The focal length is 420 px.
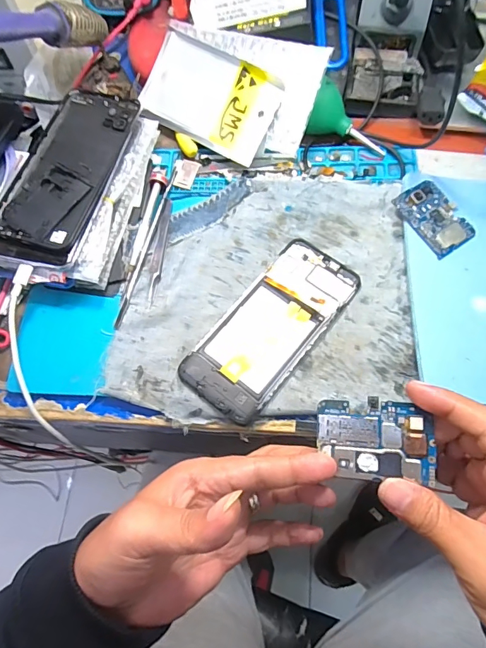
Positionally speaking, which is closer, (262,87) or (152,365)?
(152,365)

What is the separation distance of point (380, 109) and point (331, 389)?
0.29 meters

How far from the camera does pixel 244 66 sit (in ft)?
1.25

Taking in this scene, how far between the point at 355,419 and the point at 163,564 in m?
0.14

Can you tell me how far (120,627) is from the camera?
0.762 feet

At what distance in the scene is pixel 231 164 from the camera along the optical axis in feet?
1.33

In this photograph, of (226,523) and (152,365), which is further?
(152,365)

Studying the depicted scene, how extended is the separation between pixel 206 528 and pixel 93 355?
0.647 ft

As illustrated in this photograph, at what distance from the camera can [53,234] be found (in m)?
0.34

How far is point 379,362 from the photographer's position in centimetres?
33.0

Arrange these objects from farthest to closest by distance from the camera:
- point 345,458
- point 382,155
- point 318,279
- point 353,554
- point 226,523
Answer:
point 353,554 → point 382,155 → point 318,279 → point 345,458 → point 226,523

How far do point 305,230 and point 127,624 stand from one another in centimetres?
31.6

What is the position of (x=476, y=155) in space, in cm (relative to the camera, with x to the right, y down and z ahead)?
(22.6, -16.3, 40.5)

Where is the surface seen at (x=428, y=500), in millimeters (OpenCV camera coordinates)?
(101, 96, 228)

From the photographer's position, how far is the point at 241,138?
0.39 metres

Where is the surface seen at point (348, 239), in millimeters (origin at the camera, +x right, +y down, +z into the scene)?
(95, -76, 375)

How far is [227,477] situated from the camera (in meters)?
0.24

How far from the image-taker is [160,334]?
34.9cm

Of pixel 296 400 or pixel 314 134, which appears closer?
pixel 296 400

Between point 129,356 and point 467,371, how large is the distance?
265 millimetres

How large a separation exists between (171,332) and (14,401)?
139 mm

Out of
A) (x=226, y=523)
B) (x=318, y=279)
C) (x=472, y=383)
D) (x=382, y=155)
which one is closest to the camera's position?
(x=226, y=523)

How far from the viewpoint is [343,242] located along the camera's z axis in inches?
14.74
